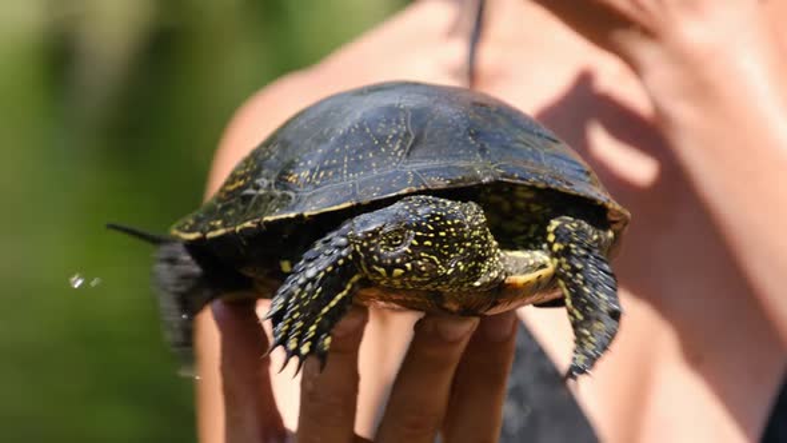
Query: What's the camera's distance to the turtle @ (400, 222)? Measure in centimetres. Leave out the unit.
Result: 38.5
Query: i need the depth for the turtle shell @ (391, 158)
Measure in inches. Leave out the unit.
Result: 15.9
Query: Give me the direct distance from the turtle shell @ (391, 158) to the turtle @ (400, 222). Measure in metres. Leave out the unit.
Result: 0.026
